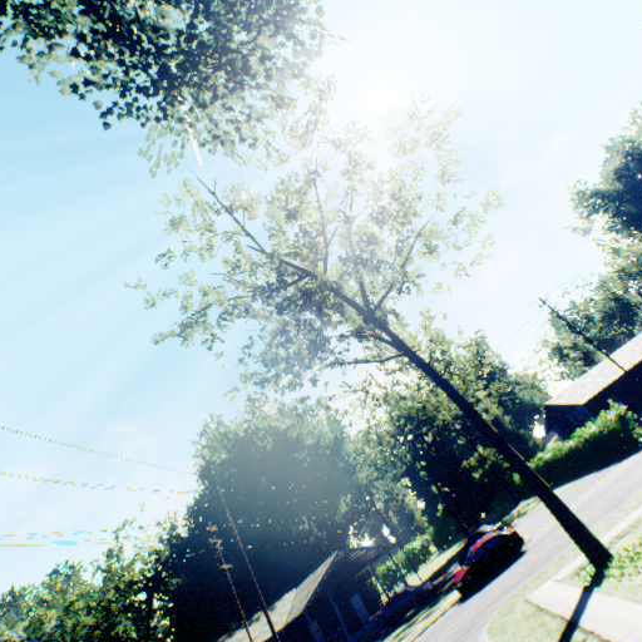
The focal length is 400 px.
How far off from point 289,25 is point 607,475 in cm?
3307

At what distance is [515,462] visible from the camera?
1546 cm

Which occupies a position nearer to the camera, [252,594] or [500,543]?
[500,543]

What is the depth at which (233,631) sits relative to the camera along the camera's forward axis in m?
39.3

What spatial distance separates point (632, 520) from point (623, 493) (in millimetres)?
6492

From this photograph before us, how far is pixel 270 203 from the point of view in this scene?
1591 centimetres

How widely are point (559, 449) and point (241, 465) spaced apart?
3932cm

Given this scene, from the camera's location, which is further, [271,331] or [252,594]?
[252,594]

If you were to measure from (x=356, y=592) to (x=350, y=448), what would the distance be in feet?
89.0

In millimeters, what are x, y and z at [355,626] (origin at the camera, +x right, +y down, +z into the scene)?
(3140, 28001, 39547)

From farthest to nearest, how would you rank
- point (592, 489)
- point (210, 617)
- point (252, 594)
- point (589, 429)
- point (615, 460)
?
point (210, 617), point (252, 594), point (589, 429), point (615, 460), point (592, 489)

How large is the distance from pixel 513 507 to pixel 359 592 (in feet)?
92.3

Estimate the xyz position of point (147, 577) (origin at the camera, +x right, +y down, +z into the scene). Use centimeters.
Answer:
(-2030, 2956, 4905)

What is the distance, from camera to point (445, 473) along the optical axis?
2389 inches

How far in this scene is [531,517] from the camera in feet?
118

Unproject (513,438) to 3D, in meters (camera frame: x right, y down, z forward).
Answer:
(33.97, 20.32, 73.21)

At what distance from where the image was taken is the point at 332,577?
3673 cm

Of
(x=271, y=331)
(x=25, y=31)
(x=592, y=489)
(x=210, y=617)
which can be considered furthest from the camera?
(x=210, y=617)

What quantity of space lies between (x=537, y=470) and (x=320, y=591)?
2967 cm

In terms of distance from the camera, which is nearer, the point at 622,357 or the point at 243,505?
the point at 622,357

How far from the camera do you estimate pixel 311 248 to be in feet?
45.7

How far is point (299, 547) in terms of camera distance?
54847 millimetres

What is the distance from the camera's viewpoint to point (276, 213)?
16.4m
